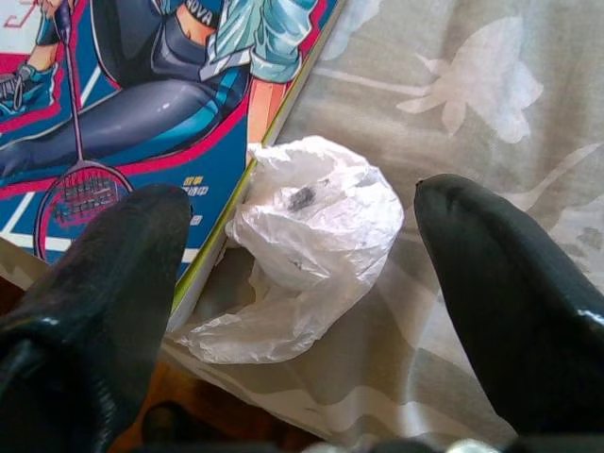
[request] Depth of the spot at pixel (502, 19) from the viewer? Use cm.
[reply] Looks like 13.6 centimeters.
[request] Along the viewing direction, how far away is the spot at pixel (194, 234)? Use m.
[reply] Around 0.119 meters.
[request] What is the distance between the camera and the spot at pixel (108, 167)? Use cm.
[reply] It's roughly 12.8 centimeters from the lens.
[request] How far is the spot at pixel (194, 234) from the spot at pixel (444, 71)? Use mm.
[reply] The distance is about 105 millimeters.
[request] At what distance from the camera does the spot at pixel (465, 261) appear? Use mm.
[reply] 77 millimeters or so.
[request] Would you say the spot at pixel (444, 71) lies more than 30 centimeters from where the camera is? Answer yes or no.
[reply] no
